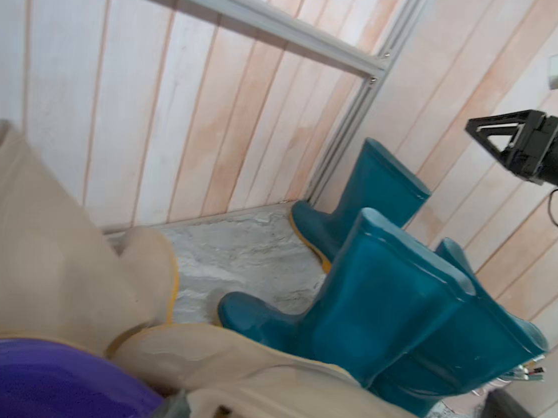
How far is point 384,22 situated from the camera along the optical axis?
2.280 ft

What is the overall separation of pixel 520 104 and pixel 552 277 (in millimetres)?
332

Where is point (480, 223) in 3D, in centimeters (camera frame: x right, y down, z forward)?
(44.2, 3.0, 66.9)

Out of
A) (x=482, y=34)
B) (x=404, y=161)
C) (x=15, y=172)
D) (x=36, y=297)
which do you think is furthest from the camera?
(x=404, y=161)

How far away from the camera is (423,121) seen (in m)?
0.72

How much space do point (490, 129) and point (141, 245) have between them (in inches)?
18.17

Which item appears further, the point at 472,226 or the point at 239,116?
the point at 472,226

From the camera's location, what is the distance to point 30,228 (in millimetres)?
280

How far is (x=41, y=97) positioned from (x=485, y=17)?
29.27 inches

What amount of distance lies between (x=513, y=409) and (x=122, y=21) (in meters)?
0.50

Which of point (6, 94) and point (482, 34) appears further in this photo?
point (482, 34)

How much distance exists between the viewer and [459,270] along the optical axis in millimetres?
378

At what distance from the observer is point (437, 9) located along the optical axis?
675 millimetres

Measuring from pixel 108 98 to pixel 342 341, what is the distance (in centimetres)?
42.6

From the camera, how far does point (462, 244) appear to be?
0.70m

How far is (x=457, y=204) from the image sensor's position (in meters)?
0.70

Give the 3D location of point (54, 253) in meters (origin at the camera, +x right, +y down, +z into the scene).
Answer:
(-0.169, 0.033, 0.294)

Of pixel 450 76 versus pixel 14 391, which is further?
pixel 450 76

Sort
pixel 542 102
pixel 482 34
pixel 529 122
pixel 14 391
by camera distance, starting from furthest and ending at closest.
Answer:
pixel 482 34
pixel 542 102
pixel 529 122
pixel 14 391

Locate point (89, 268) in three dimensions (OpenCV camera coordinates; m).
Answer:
(-0.162, 0.049, 0.328)

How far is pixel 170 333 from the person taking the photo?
13.22 inches

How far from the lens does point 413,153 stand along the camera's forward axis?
2.463 feet

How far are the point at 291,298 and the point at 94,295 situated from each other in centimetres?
35.7
